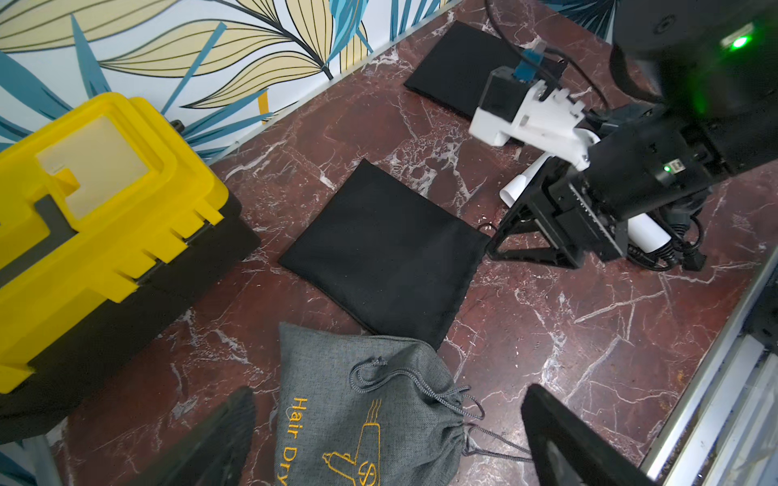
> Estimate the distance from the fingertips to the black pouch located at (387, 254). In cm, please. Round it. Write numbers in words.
Thirty-one centimetres.
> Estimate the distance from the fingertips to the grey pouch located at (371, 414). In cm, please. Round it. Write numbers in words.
Twenty-one centimetres.
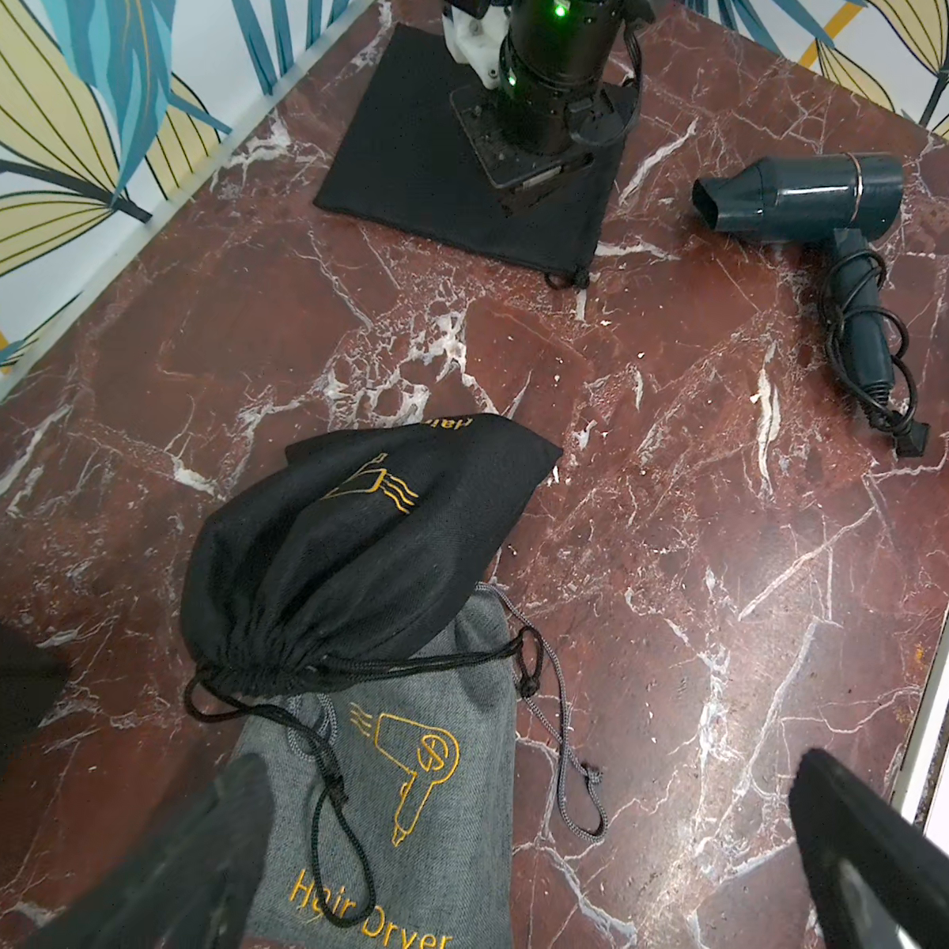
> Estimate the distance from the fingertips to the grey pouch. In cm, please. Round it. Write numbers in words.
Twenty-two centimetres.
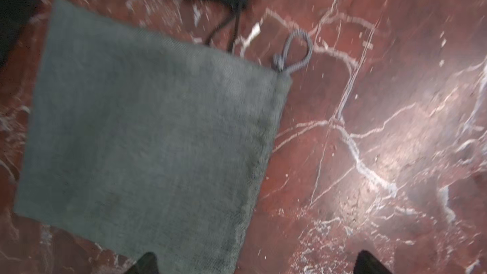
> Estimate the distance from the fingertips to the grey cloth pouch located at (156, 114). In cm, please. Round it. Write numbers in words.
Seventeen centimetres.
